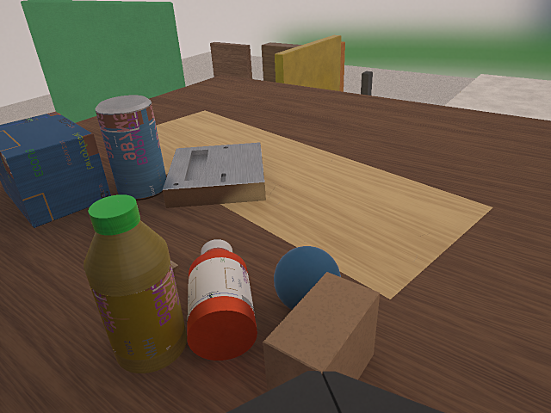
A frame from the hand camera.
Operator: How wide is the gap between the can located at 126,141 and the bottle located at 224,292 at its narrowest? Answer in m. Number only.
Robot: 0.184
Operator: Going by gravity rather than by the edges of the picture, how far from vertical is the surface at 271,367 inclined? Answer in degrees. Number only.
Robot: 0
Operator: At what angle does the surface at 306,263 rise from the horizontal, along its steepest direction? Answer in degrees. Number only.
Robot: 23
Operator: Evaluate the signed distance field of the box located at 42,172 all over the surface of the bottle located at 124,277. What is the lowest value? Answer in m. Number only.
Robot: 0.233
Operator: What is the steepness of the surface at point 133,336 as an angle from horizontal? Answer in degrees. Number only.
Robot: 90
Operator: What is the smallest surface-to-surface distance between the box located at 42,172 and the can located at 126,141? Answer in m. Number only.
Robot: 0.009
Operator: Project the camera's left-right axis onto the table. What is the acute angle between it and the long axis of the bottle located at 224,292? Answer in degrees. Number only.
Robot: 81
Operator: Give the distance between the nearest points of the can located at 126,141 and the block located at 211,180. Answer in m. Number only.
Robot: 0.006
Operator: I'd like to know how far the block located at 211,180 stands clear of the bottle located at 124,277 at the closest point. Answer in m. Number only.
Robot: 0.190
